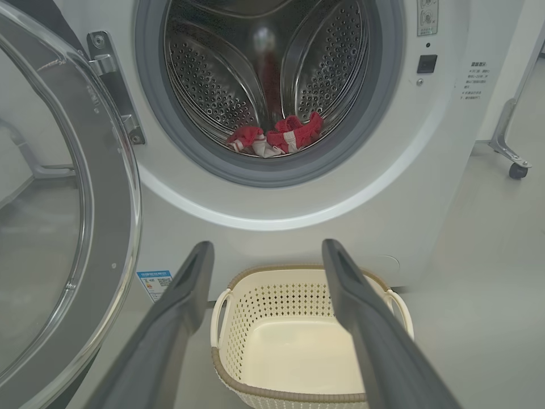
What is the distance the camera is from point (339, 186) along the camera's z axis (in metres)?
0.44

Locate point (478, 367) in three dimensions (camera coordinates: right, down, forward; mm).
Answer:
(351, 279, 476)

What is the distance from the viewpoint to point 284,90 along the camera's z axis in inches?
26.15

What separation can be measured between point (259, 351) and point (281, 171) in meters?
0.33

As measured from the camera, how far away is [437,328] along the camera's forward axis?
53.8 cm

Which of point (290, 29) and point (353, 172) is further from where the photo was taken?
point (290, 29)

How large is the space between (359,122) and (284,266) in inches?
10.64

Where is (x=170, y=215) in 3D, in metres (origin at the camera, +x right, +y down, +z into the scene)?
(-0.161, 0.018, 0.431)

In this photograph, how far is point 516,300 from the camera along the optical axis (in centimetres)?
58.0

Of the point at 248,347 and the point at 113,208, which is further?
the point at 248,347

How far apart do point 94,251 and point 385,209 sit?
0.40m

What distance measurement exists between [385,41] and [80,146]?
340mm

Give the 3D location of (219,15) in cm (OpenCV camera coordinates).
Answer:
(-11.5, -40.7, 58.1)

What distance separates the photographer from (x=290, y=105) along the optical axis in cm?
68.5

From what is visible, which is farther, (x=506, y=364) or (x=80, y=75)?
(x=506, y=364)

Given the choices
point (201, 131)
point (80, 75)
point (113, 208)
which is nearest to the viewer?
point (80, 75)

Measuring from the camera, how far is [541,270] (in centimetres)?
64.0

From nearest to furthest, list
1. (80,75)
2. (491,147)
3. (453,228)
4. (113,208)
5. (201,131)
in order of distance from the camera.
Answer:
1. (80,75)
2. (113,208)
3. (201,131)
4. (453,228)
5. (491,147)

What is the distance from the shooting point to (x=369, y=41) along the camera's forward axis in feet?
1.10

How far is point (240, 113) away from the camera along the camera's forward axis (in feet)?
2.26

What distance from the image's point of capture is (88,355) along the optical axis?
0.21 m

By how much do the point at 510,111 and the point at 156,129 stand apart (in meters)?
1.17

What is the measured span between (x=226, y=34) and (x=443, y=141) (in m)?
0.51
